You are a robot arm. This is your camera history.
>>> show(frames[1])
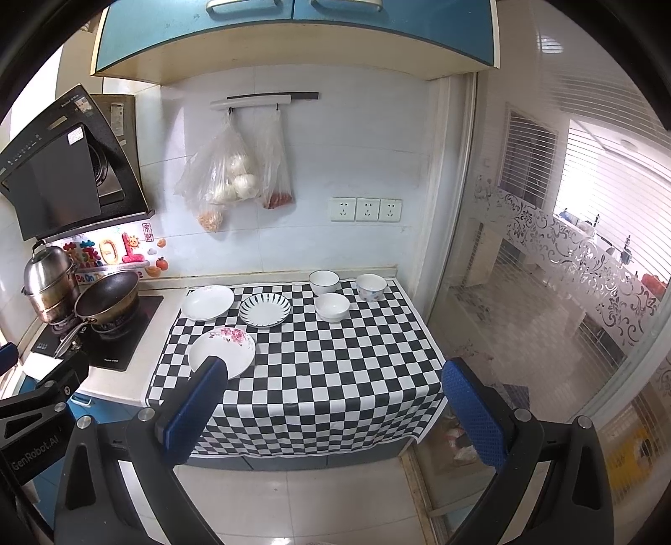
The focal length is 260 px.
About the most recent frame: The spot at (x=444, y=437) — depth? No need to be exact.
798 mm
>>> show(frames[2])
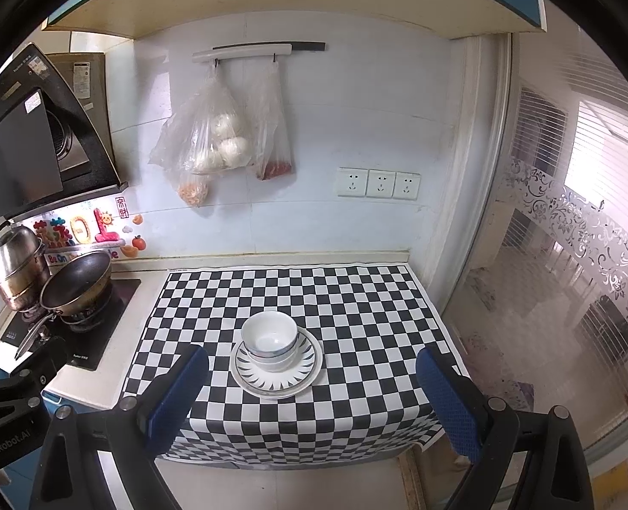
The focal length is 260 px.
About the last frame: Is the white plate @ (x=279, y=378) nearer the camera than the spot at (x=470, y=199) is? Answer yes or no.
yes
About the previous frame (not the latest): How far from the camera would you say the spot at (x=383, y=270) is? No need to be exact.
1051 mm
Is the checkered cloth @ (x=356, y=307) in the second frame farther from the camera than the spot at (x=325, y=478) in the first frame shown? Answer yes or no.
no
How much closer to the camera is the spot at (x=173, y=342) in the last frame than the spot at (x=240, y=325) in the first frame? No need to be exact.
201 mm
